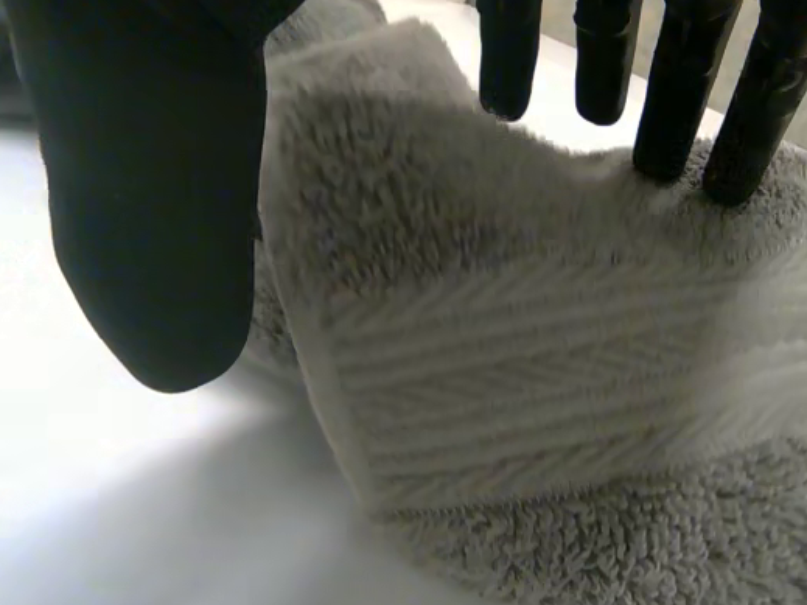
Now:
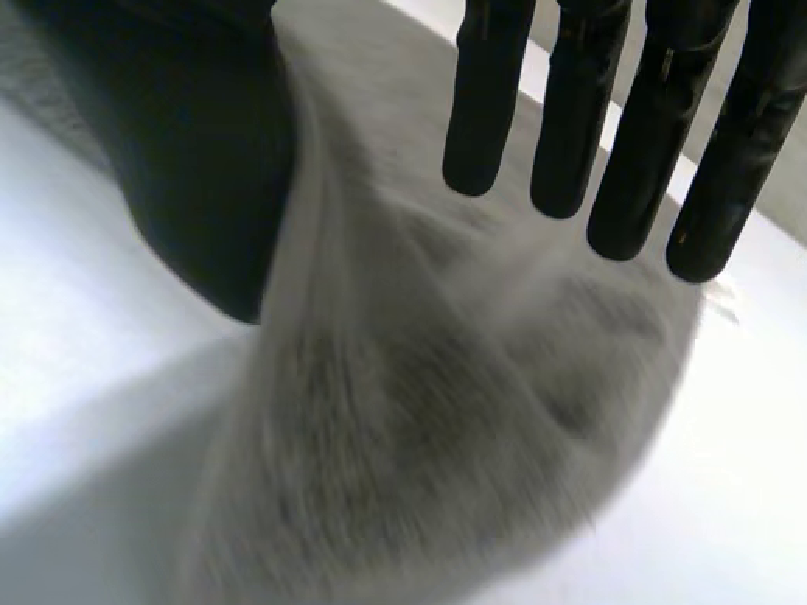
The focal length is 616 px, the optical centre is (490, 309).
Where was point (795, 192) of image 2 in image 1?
out of view
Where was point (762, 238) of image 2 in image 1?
out of view
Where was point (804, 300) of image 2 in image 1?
out of view
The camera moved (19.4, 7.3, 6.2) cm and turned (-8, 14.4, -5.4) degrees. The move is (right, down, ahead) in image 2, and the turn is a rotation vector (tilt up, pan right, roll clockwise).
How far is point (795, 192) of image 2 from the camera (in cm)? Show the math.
Same point in image 1: out of view, so can't triangulate
Depth: about 57.7 cm
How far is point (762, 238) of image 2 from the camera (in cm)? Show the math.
Same point in image 1: out of view, so can't triangulate
Depth: about 53.7 cm
